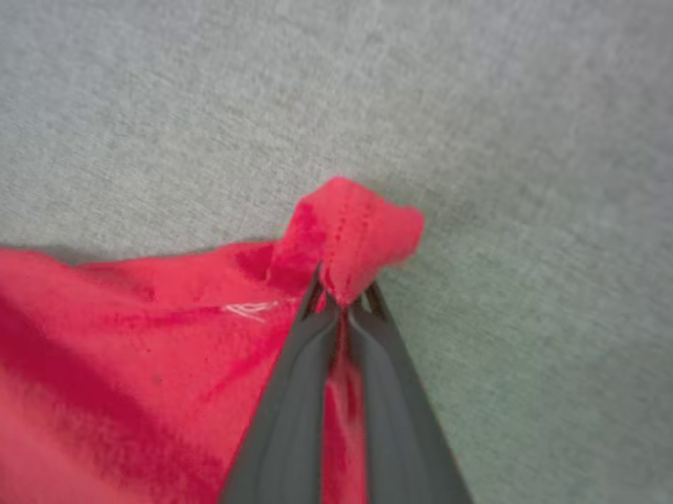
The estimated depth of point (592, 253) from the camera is ninety-seven millimetres.
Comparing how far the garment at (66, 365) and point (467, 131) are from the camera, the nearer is point (467, 131).
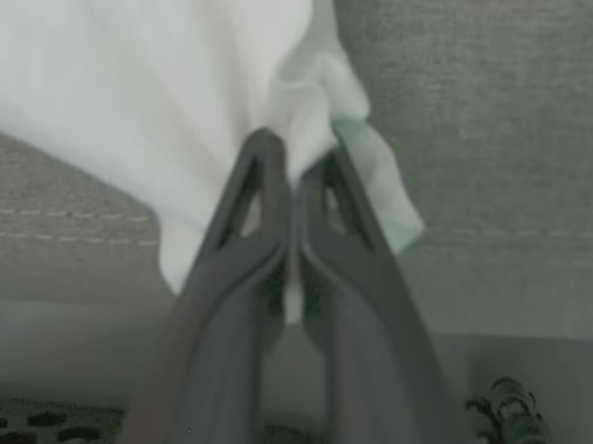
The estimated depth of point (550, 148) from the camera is one hundred twenty-two millimetres.
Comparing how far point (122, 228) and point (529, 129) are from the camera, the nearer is point (529, 129).
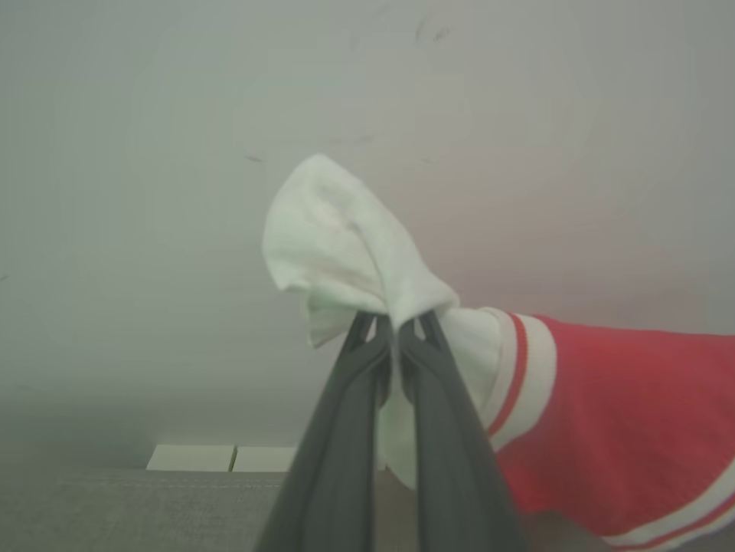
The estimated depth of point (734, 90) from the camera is two hundred twenty-five millimetres.
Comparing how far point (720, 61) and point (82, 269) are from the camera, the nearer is point (720, 61).
